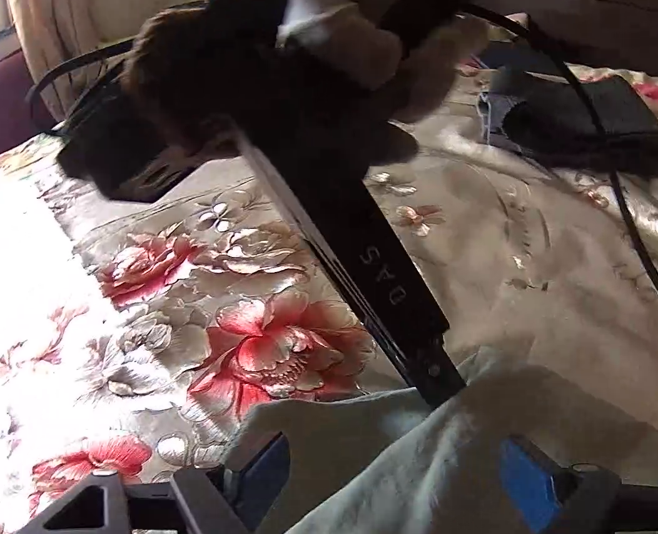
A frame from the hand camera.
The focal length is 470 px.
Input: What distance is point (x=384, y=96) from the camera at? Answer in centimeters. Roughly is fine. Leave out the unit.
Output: 17
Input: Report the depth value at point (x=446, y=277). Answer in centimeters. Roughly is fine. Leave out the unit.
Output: 29
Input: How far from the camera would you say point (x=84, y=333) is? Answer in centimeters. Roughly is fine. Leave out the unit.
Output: 30
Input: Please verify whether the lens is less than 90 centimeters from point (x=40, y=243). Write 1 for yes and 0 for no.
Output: 1
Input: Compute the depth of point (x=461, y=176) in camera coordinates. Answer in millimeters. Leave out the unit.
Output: 404
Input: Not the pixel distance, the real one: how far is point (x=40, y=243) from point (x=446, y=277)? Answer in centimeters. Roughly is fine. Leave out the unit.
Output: 41
